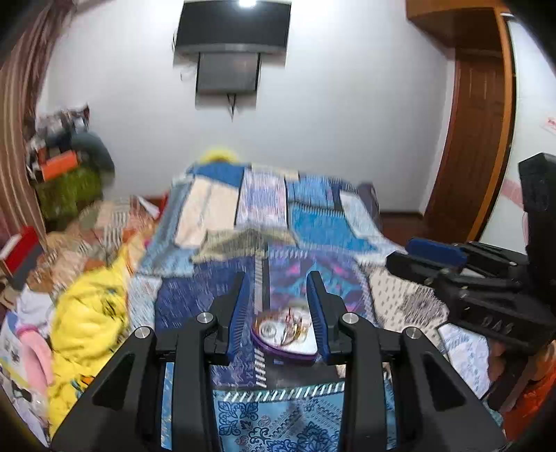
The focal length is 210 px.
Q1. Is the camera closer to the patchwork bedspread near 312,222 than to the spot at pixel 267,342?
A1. nope

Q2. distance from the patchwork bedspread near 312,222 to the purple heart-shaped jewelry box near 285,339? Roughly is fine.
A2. 498 millimetres

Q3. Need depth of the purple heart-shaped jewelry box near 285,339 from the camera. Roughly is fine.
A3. 259 millimetres

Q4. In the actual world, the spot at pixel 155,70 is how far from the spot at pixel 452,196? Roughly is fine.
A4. 2708 millimetres

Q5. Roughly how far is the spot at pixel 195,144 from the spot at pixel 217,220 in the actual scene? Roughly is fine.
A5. 992 millimetres

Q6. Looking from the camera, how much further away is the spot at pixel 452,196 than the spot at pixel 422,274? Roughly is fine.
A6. 1438 millimetres

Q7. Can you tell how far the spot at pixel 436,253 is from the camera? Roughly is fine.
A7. 148 millimetres

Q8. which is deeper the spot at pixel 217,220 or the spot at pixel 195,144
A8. the spot at pixel 195,144

